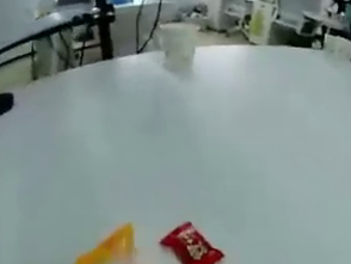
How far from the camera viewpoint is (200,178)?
0.781 ft

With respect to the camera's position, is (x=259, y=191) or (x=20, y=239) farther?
(x=259, y=191)

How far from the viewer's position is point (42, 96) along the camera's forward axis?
415 mm

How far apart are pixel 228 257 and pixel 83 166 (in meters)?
0.171

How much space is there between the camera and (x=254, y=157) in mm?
266

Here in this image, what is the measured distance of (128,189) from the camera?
226 mm

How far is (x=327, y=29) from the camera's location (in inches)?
113.79

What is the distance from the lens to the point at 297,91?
431mm

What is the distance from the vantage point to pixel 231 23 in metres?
4.293

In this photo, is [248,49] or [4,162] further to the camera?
[248,49]

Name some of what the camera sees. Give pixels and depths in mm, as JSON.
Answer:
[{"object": "red packet", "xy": [191, 246], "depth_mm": 162}]

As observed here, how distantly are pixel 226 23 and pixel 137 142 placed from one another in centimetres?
459.4

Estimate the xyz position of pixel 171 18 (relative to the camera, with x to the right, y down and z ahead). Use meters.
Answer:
(-0.080, -2.235, 4.585)

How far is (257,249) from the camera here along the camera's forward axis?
174 mm

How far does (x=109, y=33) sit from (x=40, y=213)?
703 millimetres

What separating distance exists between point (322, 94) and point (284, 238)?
0.357 m

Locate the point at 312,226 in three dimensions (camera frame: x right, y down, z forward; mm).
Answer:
(123, 77, 190)

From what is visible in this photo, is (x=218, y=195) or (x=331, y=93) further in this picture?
(x=331, y=93)
